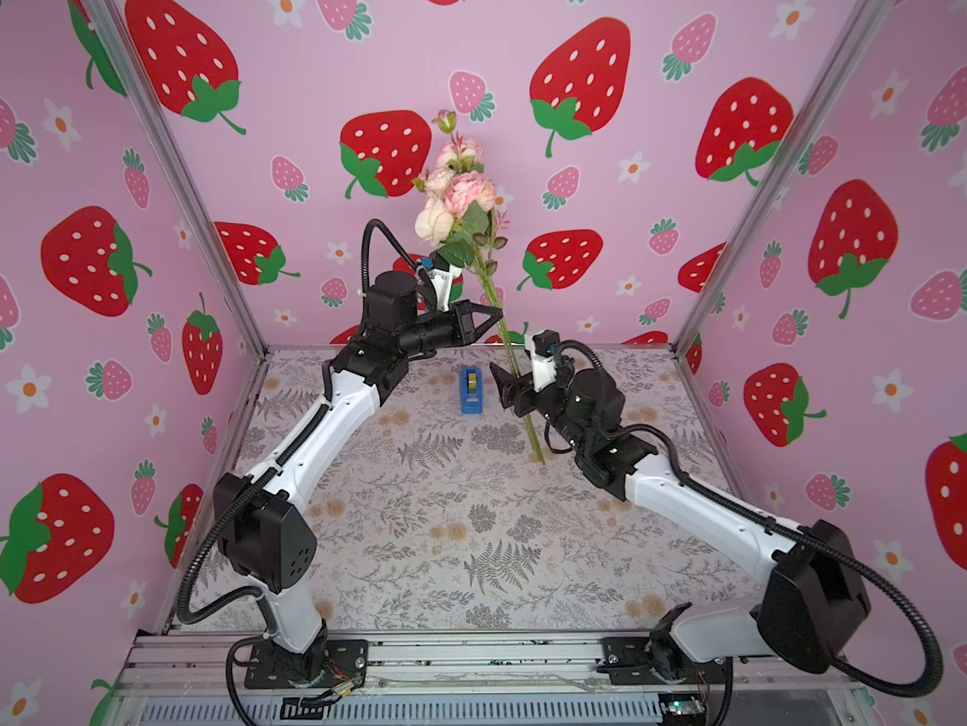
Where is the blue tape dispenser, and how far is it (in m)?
(472, 379), 1.085 m
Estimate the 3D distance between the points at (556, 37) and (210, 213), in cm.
76.8
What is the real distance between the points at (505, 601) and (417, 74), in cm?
96.1
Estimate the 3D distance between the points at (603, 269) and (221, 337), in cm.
94.9
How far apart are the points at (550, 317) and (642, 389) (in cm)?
30.2
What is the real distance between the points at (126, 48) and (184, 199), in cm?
24.6
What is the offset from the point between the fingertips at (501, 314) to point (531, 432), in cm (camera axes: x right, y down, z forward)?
6.4, 20.0, 8.0
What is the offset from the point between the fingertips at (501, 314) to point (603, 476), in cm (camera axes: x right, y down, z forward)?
12.2, 23.7, -12.4
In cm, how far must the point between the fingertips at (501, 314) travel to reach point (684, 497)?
37.0
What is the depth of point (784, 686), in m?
0.723
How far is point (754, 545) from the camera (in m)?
0.451
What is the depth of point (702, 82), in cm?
78.4
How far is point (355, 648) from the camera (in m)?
0.762
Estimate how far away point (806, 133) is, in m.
0.819
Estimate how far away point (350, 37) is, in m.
0.740
